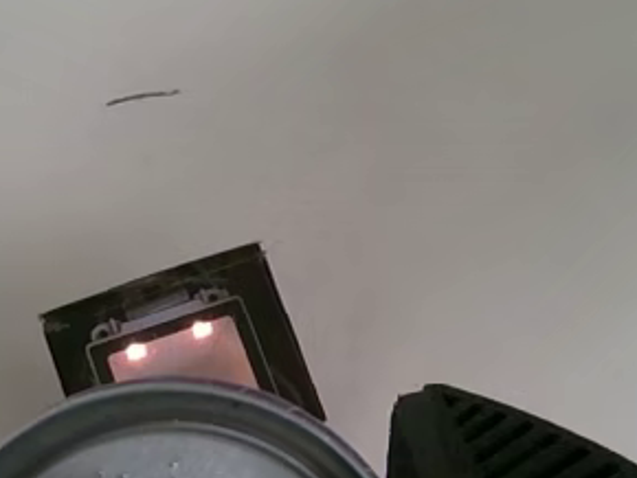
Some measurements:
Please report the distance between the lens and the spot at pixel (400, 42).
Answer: 29.0 cm
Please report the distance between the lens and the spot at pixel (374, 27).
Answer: 29.0 cm
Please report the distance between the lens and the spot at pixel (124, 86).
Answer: 27.3 cm
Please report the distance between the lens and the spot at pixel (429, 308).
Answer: 26.8 cm
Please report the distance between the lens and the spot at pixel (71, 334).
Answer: 25.1 cm
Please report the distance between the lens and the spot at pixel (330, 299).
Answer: 26.4 cm
